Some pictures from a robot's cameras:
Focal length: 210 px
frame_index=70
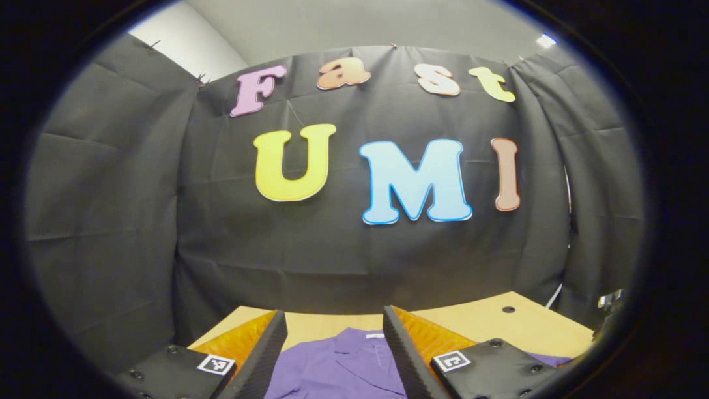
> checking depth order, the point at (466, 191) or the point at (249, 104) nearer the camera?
point at (466, 191)
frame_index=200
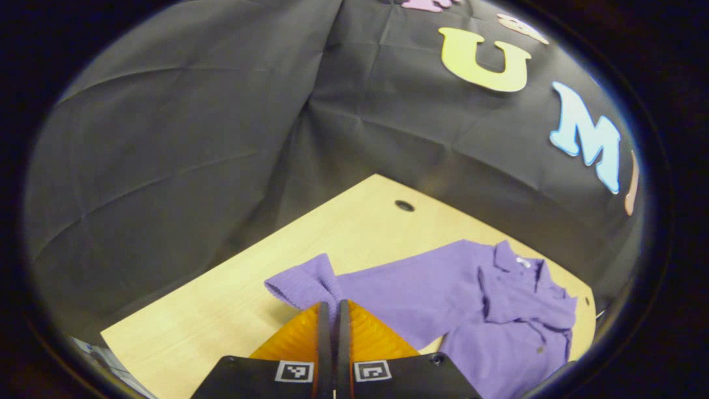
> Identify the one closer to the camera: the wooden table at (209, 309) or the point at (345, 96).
wooden table at (209, 309)
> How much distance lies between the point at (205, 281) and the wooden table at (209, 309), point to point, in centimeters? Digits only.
4.7
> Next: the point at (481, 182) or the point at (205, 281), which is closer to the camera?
point at (205, 281)
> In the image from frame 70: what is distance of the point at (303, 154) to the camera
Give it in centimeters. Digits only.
82.5
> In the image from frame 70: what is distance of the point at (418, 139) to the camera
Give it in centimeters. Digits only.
75.0
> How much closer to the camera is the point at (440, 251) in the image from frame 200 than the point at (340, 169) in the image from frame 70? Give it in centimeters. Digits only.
40.7
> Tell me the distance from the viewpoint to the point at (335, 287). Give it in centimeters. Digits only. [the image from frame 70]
70.4
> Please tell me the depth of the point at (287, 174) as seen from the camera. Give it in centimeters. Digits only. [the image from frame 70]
81.6
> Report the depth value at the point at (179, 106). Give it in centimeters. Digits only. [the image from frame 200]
41.0
